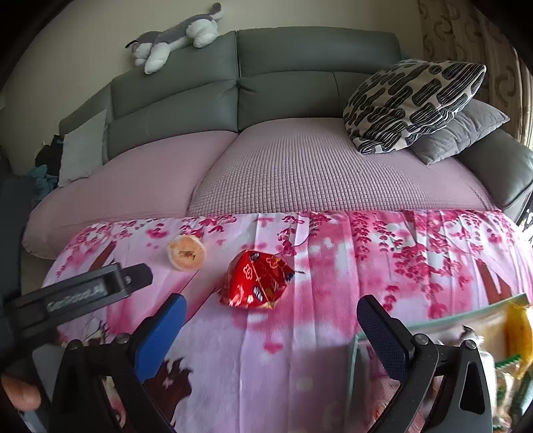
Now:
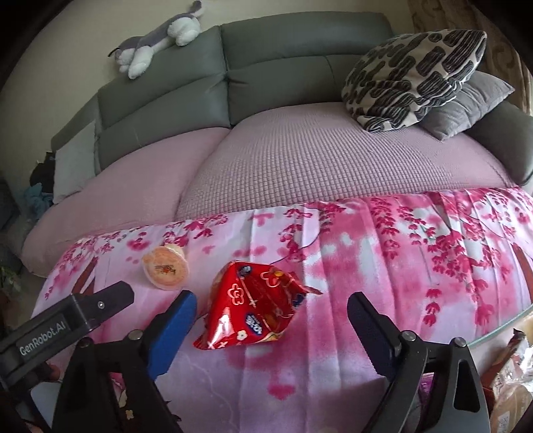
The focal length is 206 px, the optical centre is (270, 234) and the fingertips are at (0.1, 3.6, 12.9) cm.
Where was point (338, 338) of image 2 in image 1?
[315, 312]
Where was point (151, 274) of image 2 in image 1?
[174, 258]
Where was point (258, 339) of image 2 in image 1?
[260, 304]
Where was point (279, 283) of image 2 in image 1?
[277, 266]
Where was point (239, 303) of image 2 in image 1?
[249, 278]
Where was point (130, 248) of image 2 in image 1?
[149, 236]
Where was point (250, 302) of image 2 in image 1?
[256, 279]
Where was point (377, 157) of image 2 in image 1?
[364, 177]
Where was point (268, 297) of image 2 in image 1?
[269, 275]
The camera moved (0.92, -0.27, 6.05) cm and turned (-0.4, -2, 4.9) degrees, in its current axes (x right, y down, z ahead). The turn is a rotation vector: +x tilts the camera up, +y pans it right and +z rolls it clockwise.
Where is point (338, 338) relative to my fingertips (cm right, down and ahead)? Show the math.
In image 1: (315, 312)
Lens distortion: too large to triangulate
Depth ~ 12.3 cm
Right of the camera ~ 4.7 cm
Down from the camera ~ 7.2 cm
From the fingertips = (right, down, depth) - fingertips = (4.7, 7.2, 12.3) - (0.1, 3.6, 12.9) = (4.6, 3.6, -0.6) cm
If I closed now, would that point be between the fingertips? no
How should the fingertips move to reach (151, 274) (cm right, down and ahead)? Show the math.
In image 1: (174, 258)
Lens distortion: too large to triangulate
Depth ~ 17.4 cm
Right of the camera ~ -11.6 cm
Down from the camera ~ 3.9 cm
From the fingertips = (right, down, depth) - fingertips = (-11.6, 3.9, 17.4) - (0.1, 3.6, 12.9) = (-11.7, 0.3, 4.5) cm
If I closed now, would that point be between the fingertips? no
